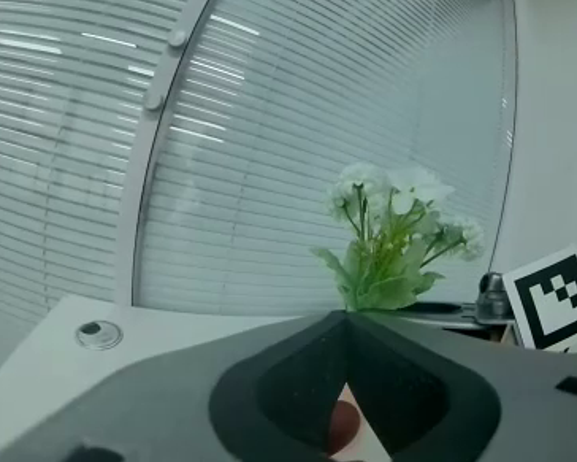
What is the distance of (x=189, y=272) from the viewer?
1.422 ft

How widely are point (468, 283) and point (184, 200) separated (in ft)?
2.897

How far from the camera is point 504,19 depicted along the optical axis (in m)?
0.508

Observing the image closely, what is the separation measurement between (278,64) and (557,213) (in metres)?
1.012

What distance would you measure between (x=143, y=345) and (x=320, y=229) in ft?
1.183

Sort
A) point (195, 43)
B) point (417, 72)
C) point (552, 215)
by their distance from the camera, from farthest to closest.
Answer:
point (552, 215), point (417, 72), point (195, 43)

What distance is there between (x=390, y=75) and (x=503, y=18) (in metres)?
0.851

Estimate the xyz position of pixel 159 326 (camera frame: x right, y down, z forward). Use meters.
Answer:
(-0.208, 0.153, 0.370)

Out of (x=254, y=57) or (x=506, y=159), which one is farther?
(x=506, y=159)

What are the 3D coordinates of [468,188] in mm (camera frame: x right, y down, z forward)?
(553, -121, 596)

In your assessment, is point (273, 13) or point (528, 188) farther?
point (528, 188)

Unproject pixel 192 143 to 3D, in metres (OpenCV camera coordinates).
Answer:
(-0.166, -0.141, 0.385)

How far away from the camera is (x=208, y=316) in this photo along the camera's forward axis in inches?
17.09

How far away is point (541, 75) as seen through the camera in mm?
492

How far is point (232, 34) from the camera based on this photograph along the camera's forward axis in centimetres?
35.0

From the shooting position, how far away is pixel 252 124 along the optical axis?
40.4 centimetres

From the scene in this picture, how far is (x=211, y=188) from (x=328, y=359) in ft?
1.223

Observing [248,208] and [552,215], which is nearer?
[248,208]

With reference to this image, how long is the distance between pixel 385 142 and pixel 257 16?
378 mm

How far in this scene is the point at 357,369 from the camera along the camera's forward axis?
9.9 cm

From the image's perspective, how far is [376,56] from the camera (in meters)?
0.428

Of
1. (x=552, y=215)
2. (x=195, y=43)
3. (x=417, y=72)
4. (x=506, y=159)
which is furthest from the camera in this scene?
(x=506, y=159)

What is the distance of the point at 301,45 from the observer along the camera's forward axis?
0.386 metres
